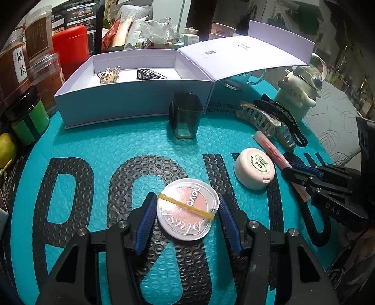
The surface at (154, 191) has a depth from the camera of 13 cm.
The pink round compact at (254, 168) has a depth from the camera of 14 cm.
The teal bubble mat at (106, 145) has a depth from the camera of 15 cm.
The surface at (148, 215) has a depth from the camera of 9 cm.
